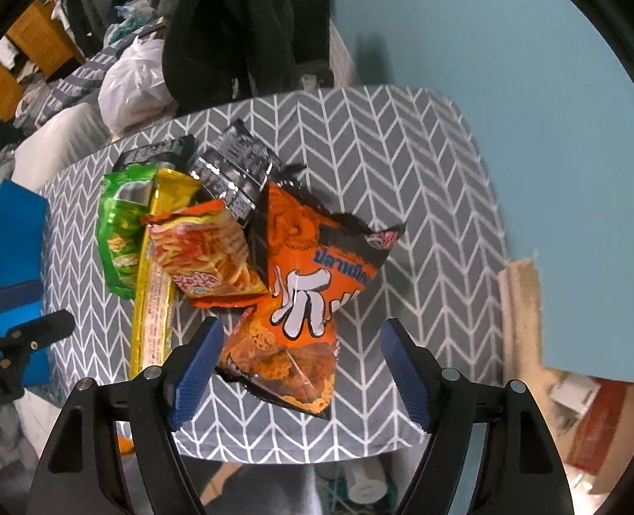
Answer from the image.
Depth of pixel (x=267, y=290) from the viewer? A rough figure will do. 0.19 m
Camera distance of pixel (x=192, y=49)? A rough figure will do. 0.26 m
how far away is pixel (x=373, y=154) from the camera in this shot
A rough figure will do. 0.24 m
